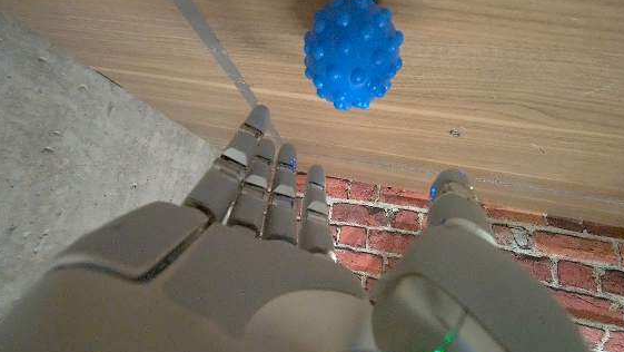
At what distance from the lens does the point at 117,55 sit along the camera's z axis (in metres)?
0.280

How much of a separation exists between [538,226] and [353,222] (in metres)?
0.505

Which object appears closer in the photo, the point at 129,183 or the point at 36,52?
the point at 36,52

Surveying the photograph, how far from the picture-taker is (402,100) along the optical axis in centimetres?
26.6

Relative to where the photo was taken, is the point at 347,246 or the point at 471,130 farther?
the point at 347,246

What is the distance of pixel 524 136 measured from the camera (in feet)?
0.969

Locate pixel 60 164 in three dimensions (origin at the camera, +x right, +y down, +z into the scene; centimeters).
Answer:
(-32.4, -1.4, 30.7)

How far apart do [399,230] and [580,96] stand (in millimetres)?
617

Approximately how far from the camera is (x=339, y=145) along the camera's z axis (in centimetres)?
45.3

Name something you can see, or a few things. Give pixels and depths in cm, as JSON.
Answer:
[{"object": "ball", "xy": [353, 49], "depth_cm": 13.2}]

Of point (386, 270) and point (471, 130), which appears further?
point (386, 270)

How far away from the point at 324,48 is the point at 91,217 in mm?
421

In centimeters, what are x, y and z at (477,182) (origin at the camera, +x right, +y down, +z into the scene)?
(34.1, 1.3, 52.4)

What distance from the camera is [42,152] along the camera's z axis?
11.24 inches

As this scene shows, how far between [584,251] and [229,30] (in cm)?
95.6

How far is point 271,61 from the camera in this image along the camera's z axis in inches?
9.41

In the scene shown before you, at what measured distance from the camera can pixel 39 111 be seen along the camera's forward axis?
278mm

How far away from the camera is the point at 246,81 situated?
0.934 ft
